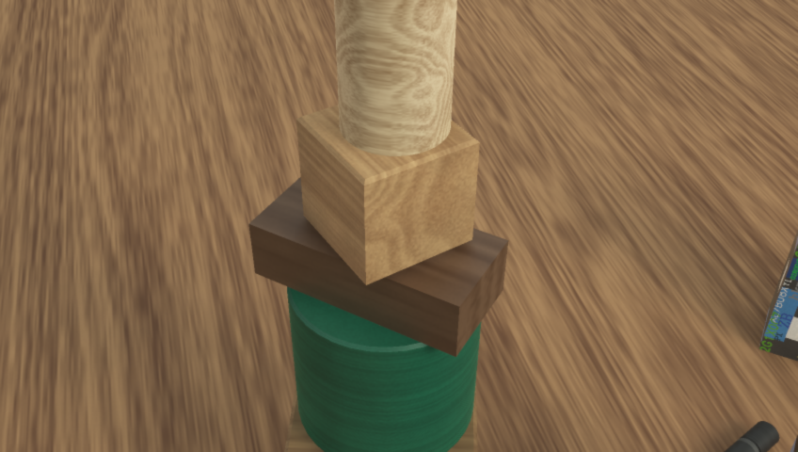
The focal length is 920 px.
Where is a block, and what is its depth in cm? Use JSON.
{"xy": [386, 197], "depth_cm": 22.1}
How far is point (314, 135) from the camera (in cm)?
23.1
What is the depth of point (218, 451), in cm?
35.8
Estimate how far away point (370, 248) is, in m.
0.228
